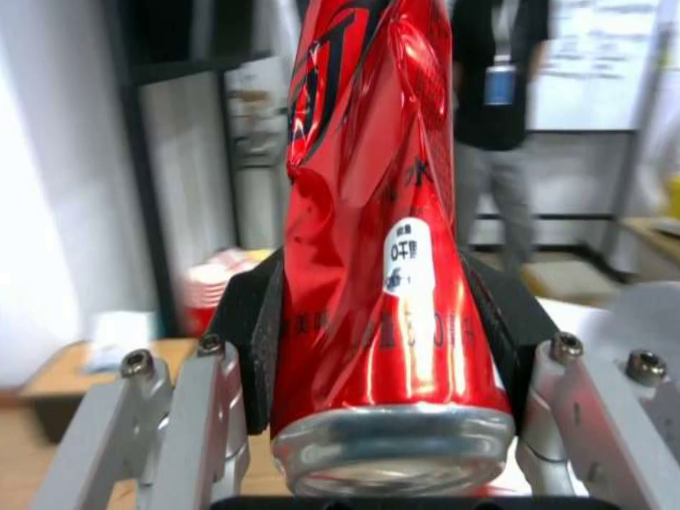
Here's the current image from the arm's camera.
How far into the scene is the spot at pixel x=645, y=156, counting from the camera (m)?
Around 2.20 m.
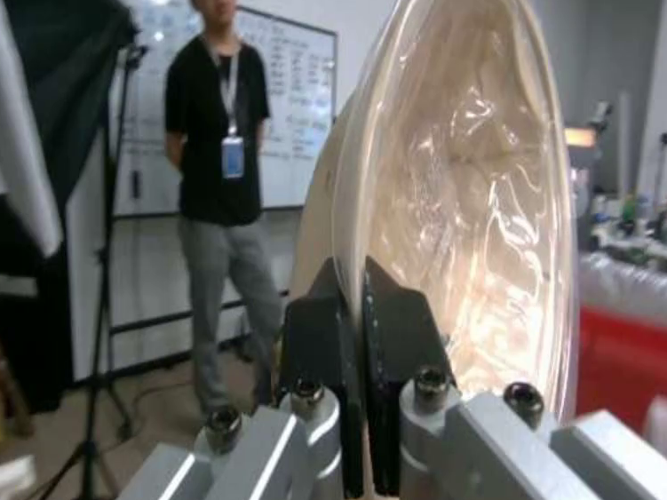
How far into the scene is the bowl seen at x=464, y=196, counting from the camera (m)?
Around 0.20 m.
